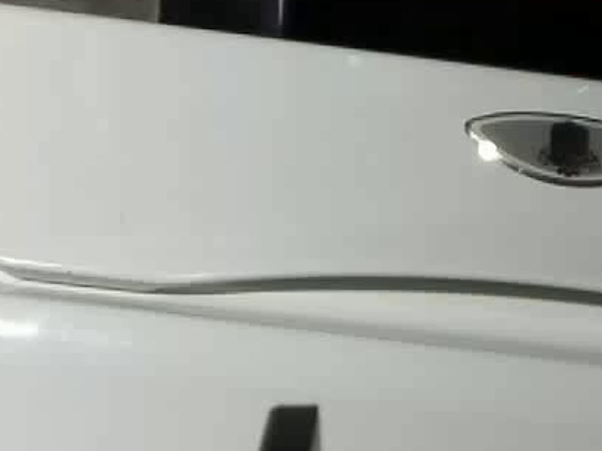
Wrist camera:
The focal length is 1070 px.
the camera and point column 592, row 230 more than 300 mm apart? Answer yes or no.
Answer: yes
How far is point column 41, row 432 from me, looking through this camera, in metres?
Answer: 0.483 m
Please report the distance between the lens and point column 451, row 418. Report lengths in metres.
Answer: 0.476 m
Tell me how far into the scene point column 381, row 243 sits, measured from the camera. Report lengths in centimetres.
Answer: 50.3 cm
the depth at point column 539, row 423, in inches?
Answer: 18.6 in
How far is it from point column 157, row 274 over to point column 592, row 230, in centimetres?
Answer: 20.6 cm
